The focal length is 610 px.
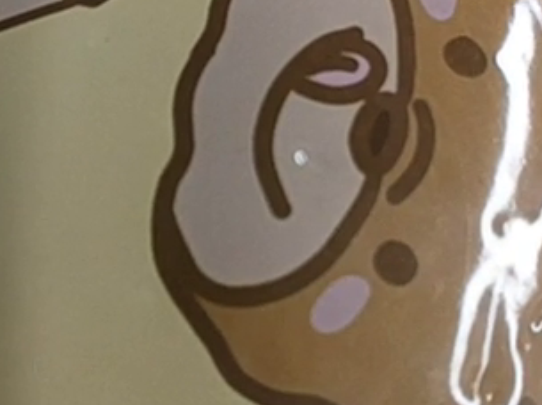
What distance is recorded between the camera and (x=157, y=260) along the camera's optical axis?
0.072m

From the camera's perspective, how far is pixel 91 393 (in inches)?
2.71

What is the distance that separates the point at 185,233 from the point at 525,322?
4.6 cm

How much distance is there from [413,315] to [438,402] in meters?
0.012

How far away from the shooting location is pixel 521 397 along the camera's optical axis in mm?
74

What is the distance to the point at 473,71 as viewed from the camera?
0.078 m

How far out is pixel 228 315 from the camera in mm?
72

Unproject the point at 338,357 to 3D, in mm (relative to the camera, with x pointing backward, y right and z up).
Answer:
(-73, 8, -19)

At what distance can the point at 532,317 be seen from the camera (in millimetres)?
75

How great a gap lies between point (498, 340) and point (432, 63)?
37mm

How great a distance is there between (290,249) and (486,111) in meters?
0.032

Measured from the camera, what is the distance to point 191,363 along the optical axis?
0.233 ft

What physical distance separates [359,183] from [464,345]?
0.081 feet

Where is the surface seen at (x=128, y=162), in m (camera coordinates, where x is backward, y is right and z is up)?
(-0.073, -0.017, 0.005)

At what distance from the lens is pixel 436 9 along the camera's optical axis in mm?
79

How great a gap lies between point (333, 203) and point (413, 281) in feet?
0.047

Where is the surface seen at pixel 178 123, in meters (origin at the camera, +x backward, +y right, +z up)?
(-0.074, -0.011, 0.010)

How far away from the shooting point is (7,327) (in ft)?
0.224
